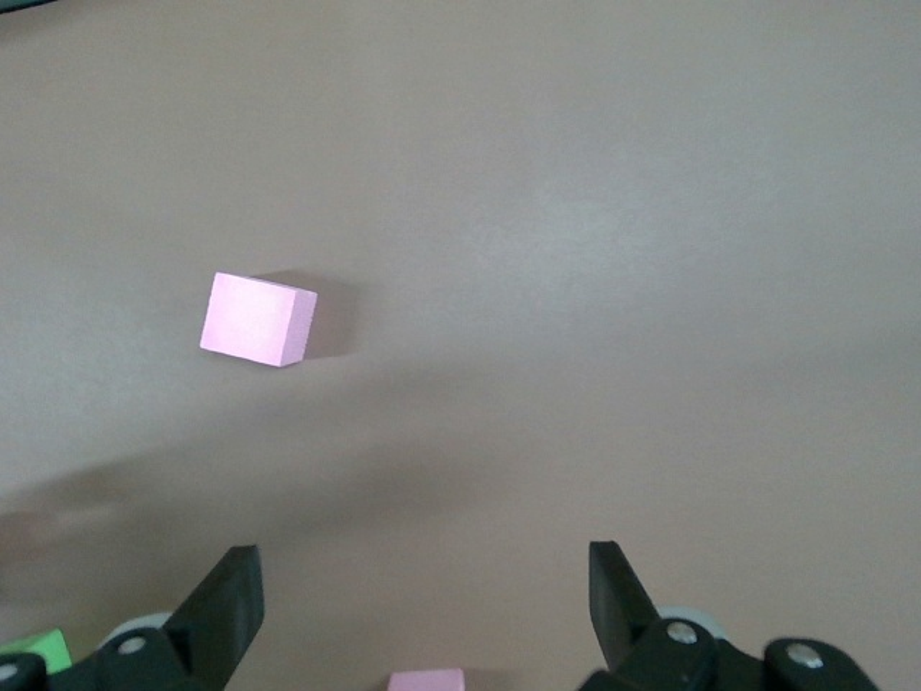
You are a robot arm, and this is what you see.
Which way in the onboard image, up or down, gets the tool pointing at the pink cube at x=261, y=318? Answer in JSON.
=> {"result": "up"}
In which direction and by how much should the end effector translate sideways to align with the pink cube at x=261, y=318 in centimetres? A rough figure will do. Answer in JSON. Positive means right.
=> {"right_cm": -14}
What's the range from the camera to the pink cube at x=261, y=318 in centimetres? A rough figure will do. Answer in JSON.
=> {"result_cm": 41}
